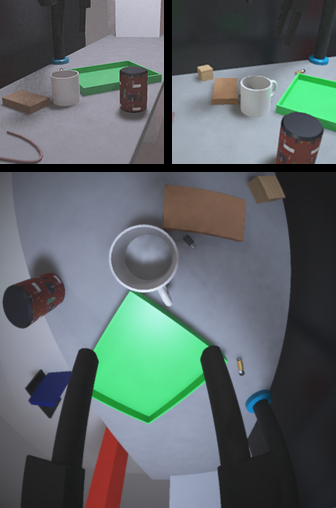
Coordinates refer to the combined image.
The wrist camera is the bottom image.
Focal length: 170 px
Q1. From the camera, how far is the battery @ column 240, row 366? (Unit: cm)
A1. 35.5

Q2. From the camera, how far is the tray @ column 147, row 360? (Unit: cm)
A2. 35.2

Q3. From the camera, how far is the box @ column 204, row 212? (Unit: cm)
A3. 19.9

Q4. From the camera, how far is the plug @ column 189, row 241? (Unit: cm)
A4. 23.5

